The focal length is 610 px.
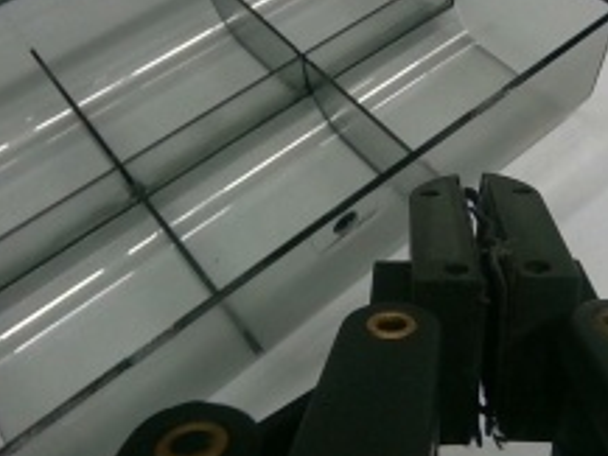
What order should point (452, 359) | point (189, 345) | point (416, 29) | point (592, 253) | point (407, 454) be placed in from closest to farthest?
1. point (407, 454)
2. point (452, 359)
3. point (189, 345)
4. point (592, 253)
5. point (416, 29)

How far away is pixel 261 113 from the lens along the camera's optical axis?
0.624 feet

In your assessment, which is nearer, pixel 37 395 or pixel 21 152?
pixel 37 395

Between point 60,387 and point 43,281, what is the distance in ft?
0.100

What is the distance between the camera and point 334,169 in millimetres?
186

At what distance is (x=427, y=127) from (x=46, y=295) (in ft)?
0.392

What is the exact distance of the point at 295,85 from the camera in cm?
19.0

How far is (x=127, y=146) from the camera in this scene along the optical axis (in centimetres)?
20.4

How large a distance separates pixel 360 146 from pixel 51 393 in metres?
0.104

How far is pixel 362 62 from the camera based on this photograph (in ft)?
0.654

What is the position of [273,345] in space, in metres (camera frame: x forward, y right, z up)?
(0.159, -0.007, -0.030)

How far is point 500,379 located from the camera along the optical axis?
7.5cm

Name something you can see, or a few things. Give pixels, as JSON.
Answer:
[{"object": "open clear box", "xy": [166, 152]}]

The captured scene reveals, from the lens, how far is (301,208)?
0.182 metres

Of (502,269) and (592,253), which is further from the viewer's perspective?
(592,253)

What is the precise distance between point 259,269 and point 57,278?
0.082 m

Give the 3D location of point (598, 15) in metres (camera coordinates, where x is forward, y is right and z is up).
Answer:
(0.147, 0.077, 0.056)

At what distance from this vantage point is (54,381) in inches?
6.65
